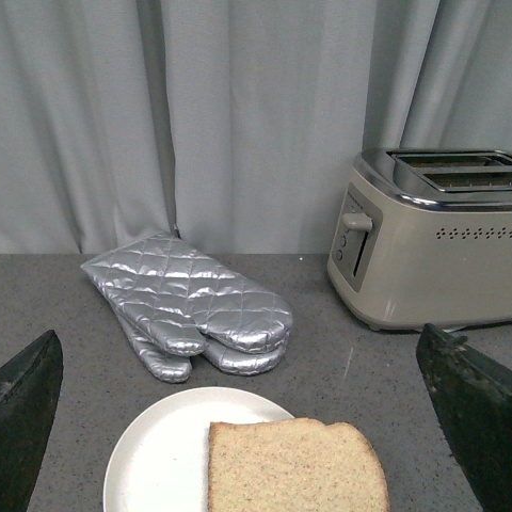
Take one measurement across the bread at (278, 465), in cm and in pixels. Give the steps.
Physical size ~ 13.9 cm
Opposite edges: (209, 465), (380, 465)
Size in the image = 380 - 209 = 171 px
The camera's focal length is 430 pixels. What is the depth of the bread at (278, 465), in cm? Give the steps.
Distance from the camera = focal length * physical size / size in the image = 430 * 13.9 / 171 = 35.0 cm
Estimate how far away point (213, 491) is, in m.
0.34
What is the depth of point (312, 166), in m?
0.59
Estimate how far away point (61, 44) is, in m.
0.52
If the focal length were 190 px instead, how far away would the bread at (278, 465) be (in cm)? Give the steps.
Distance from the camera = focal length * physical size / size in the image = 190 * 13.9 / 171 = 15.4 cm
